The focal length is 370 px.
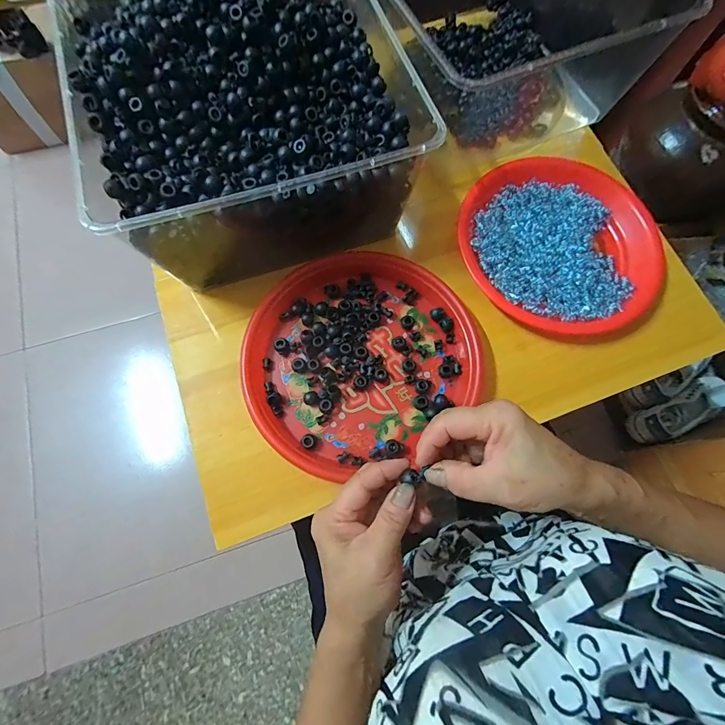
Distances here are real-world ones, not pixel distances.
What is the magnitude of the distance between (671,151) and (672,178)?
81 mm

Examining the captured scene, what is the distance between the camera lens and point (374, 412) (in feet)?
1.24

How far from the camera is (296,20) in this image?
0.36m

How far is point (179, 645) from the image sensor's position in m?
0.75

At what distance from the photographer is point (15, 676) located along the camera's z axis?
74.3 centimetres

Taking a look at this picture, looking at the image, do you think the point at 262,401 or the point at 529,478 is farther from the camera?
the point at 262,401

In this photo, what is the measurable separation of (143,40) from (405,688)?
52.5 cm

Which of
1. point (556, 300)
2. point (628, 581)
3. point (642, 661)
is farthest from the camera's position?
point (556, 300)

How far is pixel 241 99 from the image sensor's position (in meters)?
0.35

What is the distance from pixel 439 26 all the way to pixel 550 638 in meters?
0.72

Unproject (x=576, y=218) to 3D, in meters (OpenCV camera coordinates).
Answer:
(0.256, -0.172, 0.441)

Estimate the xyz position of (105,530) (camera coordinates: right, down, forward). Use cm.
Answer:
(-64.5, 42.2, 92.6)

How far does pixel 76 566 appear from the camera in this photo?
85.7 centimetres

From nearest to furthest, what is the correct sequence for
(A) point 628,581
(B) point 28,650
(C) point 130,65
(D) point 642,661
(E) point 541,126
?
1. (D) point 642,661
2. (A) point 628,581
3. (C) point 130,65
4. (E) point 541,126
5. (B) point 28,650

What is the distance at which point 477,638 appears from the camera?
0.20 meters

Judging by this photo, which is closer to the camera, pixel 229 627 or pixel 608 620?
pixel 608 620

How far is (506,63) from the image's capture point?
1.718 feet

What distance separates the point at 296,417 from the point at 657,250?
0.46 metres

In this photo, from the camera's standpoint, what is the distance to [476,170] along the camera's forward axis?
1.583ft

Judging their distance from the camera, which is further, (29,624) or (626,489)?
(29,624)

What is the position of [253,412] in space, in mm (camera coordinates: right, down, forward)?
(-105, 49, 355)

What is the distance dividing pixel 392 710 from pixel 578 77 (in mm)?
695

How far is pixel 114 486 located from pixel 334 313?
0.92m
